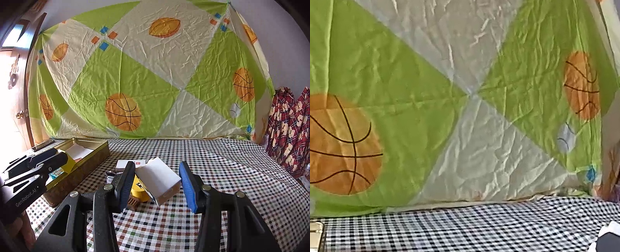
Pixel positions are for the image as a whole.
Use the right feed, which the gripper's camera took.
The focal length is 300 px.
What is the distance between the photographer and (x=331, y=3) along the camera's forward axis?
0.40m

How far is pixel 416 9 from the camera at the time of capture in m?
0.46

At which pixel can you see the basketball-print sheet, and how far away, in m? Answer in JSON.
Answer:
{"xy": [328, 84], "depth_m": 0.399}

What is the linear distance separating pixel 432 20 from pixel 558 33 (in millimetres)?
300

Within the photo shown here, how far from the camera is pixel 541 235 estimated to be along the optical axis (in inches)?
17.41

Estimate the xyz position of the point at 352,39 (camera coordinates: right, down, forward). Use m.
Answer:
(-0.161, -0.138, 0.415)

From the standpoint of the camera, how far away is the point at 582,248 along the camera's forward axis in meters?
0.40

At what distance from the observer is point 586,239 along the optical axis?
428mm

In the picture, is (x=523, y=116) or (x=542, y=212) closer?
(x=542, y=212)

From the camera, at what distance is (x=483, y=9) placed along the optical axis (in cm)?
52.8

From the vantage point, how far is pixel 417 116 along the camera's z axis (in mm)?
471

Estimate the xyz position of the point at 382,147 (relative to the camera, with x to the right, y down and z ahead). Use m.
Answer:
(-0.127, 0.033, 0.445)

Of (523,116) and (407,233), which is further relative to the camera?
(523,116)

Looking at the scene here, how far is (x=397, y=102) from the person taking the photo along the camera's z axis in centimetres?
45.4

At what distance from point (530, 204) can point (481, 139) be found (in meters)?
0.17

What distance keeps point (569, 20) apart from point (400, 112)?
1.527ft

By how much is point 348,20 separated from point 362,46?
0.05m
